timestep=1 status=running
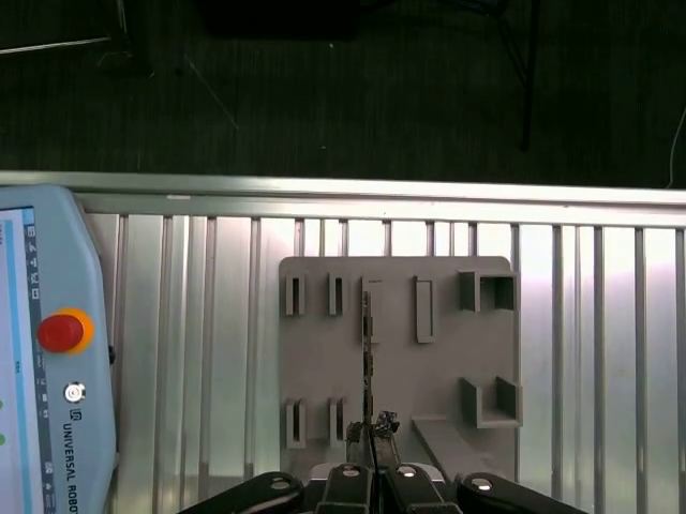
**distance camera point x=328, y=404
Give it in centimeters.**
37.0 centimetres.

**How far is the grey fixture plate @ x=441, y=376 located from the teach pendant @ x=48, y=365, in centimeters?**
32.6 centimetres.

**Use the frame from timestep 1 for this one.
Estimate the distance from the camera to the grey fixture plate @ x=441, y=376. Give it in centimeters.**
37.4 centimetres.

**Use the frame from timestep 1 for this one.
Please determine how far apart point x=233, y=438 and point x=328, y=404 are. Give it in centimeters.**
9.0 centimetres.

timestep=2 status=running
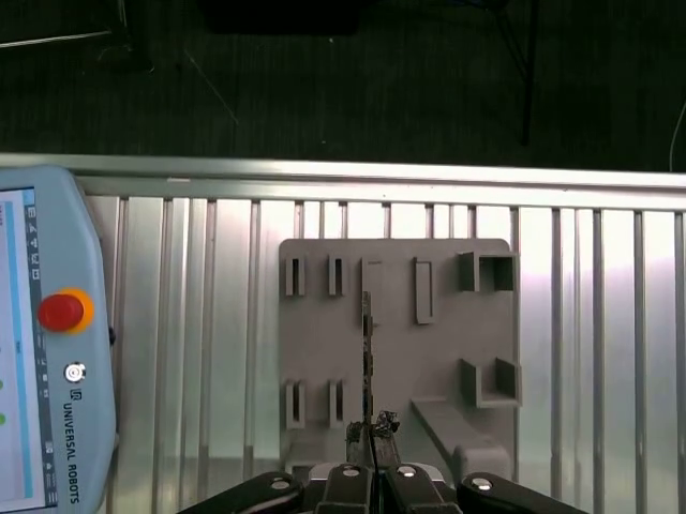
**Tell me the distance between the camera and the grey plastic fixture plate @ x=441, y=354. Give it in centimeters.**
37.5 centimetres.

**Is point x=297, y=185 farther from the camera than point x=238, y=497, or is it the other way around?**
Point x=297, y=185.

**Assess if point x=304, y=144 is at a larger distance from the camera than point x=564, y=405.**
Yes.

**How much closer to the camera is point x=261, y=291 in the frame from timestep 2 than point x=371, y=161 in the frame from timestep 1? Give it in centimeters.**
80.6 centimetres.

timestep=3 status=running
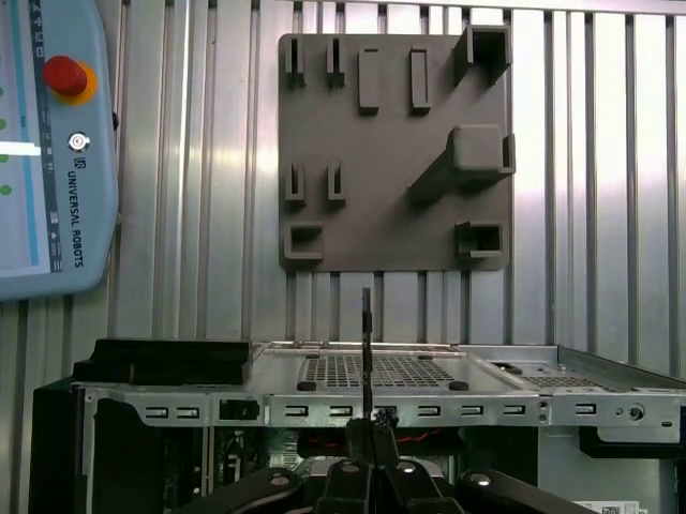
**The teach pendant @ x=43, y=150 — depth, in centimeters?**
34.6 centimetres.

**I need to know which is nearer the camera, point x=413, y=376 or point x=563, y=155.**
Point x=413, y=376.

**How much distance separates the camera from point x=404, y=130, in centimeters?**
38.3 centimetres.

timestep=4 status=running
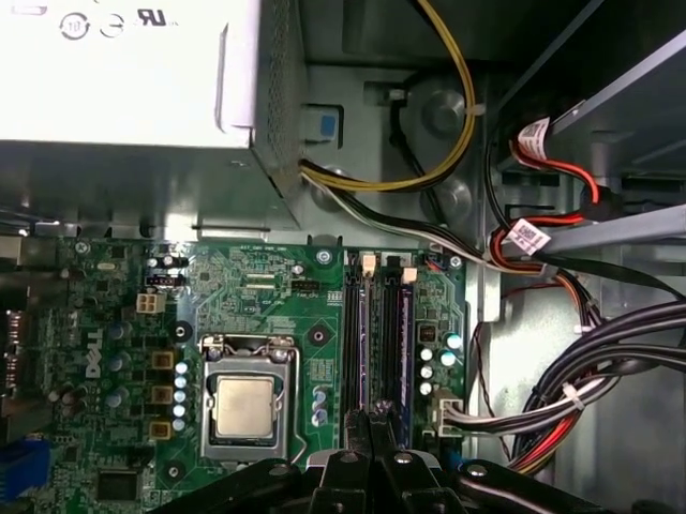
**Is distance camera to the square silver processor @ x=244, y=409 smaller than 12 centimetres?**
No.

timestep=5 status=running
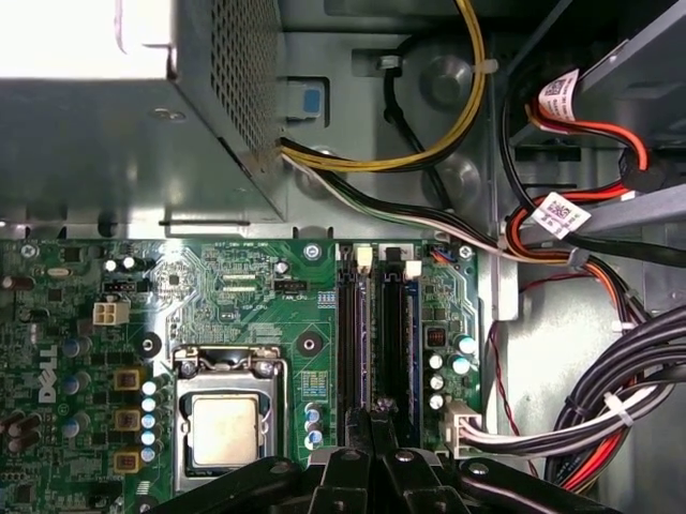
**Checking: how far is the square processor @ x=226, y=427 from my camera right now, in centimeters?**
19.1 centimetres.

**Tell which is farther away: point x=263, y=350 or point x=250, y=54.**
Point x=263, y=350.

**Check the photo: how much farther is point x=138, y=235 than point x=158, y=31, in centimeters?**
14.5 centimetres.

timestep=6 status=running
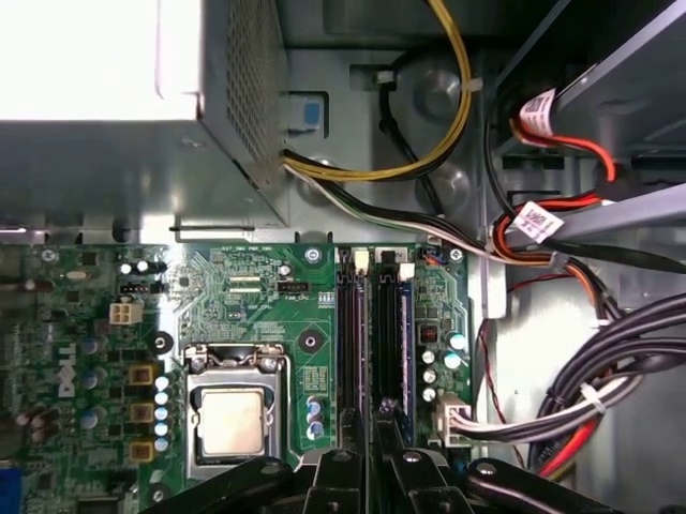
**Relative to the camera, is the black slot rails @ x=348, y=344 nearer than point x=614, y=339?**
No.

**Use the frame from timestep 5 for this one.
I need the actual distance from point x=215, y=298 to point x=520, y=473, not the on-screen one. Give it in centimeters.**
14.6 centimetres.

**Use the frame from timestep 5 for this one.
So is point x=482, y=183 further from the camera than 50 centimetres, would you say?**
No.

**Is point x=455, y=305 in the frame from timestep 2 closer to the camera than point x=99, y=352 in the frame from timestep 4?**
No.

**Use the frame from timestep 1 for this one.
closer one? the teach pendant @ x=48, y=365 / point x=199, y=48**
The teach pendant @ x=48, y=365.

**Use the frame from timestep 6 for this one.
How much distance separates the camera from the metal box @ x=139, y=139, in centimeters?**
8.5 centimetres.

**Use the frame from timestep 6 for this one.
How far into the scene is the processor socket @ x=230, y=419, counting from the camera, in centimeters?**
20.5 centimetres.

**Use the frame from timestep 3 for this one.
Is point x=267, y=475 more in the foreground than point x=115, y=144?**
Yes.

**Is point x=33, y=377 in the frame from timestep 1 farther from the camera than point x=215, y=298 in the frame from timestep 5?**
Yes.

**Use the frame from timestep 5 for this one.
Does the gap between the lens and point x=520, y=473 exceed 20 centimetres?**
No.

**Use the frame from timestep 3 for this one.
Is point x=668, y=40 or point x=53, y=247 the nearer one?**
Point x=53, y=247.

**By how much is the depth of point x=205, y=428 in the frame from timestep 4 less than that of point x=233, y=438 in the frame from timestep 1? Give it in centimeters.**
15.1 centimetres.

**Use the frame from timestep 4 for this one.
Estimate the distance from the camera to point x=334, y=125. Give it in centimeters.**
24.8 centimetres.

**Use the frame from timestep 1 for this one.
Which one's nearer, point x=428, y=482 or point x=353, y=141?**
Point x=428, y=482.

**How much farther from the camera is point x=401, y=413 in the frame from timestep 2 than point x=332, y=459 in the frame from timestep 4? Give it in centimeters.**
26.5 centimetres.

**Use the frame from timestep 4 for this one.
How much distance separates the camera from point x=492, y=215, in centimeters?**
24.4 centimetres.

